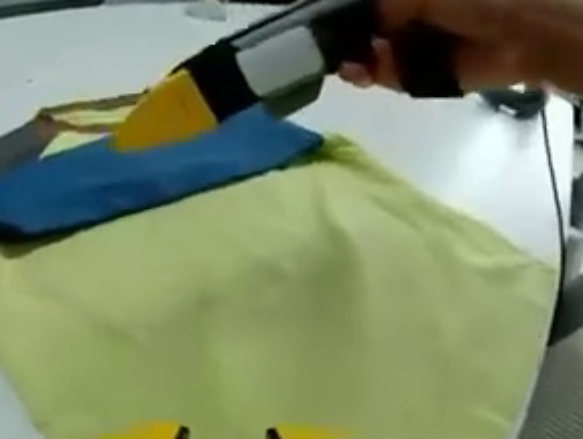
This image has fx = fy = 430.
What is the distance between the camera and the spot at pixel (143, 328)?
A) 84.1 cm B) 19.3 cm C) 40.2 cm
Answer:
B
From where this photo was taken, how far away is the spot at pixel (293, 208)?
A) 31.3 cm B) 55.3 cm
Answer:
A
So is the spot at pixel (181, 362) further from the camera than 10 cm, would you say?
A) No B) Yes
Answer:
B
So how far is the spot at pixel (293, 208) from the spot at pixel (143, 328)?
A) 21.8 cm B) 7.4 cm C) 10.6 cm D) 15.2 cm
Answer:
D
Which of the two, the spot at pixel (49, 372) or the spot at pixel (80, 234), is further from the camera?
A) the spot at pixel (49, 372) B) the spot at pixel (80, 234)
Answer:
B
Depth check: is the spot at pixel (210, 334) in front of the spot at pixel (108, 135) from the camera's point of view?
A) No B) Yes
Answer:
B
